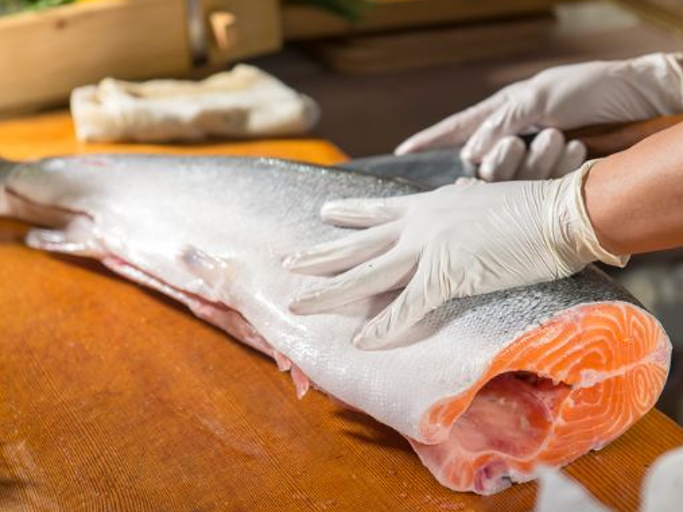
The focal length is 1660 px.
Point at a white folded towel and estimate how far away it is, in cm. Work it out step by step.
Position in the image: (190, 108)
Opposite edges: (72, 113), (317, 105)
Size in pixels = sqrt((317 - 72)**2 + (113 - 105)**2) = 245 px
Real size ~ 20.8 cm
Distance = focal length * real size / size in pixels = 1660 * 20.8 / 245 = 140.9 cm
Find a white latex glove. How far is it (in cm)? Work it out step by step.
Position in the image: (449, 248)
Opposite edges: (287, 267), (586, 218)
Size in pixels = sqrt((586 - 287)**2 + (267 - 218)**2) = 303 px
Real size ~ 19.4 cm
Distance = focal length * real size / size in pixels = 1660 * 19.4 / 303 = 106.3 cm
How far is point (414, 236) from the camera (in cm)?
107.2
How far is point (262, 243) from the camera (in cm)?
114.8
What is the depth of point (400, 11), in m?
1.612
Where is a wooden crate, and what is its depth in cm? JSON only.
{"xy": [88, 46], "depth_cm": 147.7}
